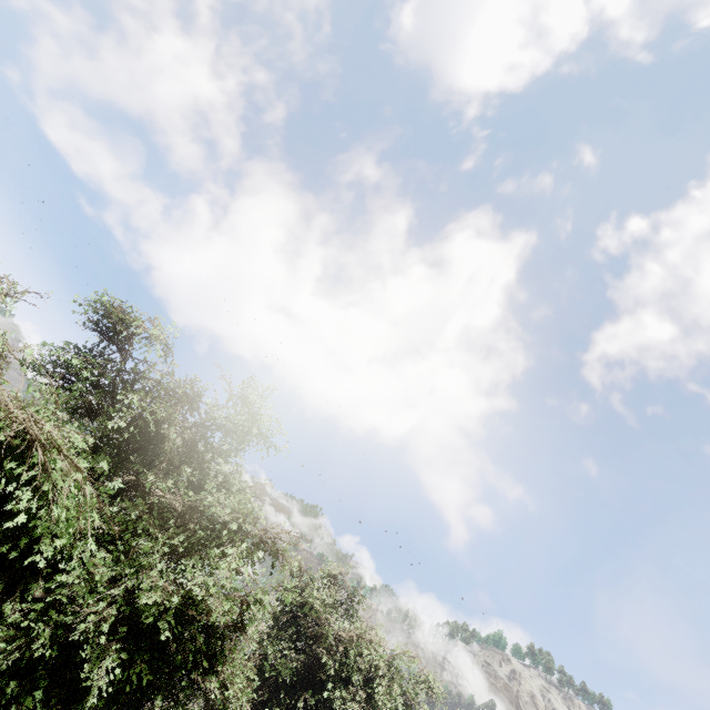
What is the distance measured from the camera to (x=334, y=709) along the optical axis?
26.7ft

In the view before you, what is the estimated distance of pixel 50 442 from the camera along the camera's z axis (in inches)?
107

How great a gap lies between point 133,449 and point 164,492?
927 mm

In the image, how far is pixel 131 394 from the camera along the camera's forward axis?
4898mm

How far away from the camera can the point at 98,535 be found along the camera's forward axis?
15.3ft

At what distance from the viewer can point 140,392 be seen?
5203 millimetres

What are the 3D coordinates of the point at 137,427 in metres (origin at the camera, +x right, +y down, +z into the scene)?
(-3.10, 1.03, 5.04)

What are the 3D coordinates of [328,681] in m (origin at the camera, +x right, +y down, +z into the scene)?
(-0.62, 7.80, 8.48)

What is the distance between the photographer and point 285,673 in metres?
8.32

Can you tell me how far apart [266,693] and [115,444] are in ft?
26.6

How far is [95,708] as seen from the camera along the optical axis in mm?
4059

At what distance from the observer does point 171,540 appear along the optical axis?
4.51 meters

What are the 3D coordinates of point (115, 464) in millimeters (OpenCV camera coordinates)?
(-3378, 1544, 5016)

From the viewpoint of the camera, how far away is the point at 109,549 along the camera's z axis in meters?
4.86

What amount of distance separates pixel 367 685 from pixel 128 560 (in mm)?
8430
